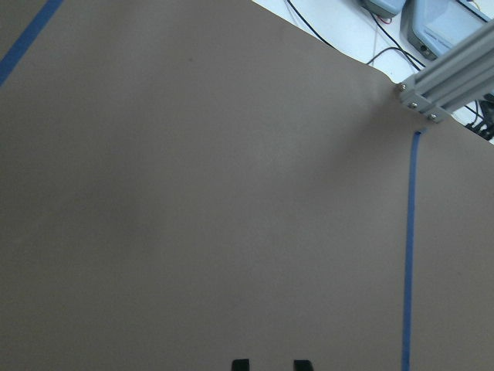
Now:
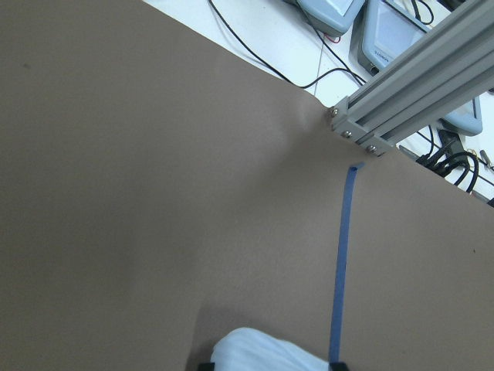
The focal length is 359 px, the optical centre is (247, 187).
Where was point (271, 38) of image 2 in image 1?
[333, 22]
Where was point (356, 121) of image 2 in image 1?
[422, 94]
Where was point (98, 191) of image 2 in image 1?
[245, 147]
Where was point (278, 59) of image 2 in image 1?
[340, 41]
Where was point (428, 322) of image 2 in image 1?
[478, 255]
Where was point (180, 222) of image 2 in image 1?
[298, 171]
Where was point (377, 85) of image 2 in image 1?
[442, 64]
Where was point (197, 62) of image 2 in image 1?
[297, 49]
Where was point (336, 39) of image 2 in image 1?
[388, 20]
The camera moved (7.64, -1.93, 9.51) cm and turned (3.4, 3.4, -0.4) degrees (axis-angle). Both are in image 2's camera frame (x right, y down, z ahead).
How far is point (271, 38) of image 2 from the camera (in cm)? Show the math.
In image 1: (333, 22)
Lens distortion: small
Without the rotation = (333, 22) rotated by (-3.4, -3.4, 0.4) degrees = (310, 49)
Shift in x = 310 − 271 = 39 px
Pixels from centre = 310 − 247 = 63 px
Depth = (focal length × move right − pixels from centre × move ahead) / shift = (359 × 7.64 − 63 × 9.51) / 39 = (2742.76 − 599.13) / 39 = 2143.63 / 39 = 55.0 cm
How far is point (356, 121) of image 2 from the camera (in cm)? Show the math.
In image 1: (422, 94)
Lens distortion: small
Without the rotation = (422, 94) rotated by (-3.4, -3.4, 0.4) degrees = (395, 120)
Shift in x = 395 − 356 = 39 px
Pixels from centre = 395 − 247 = 148 px
Depth = (focal length × move right − pixels from centre × move ahead) / shift = (359 × 7.64 − 148 × 9.51) / 39 = (2742.76 − 1407.48) / 39 = 1335.28 / 39 = 34.2 cm
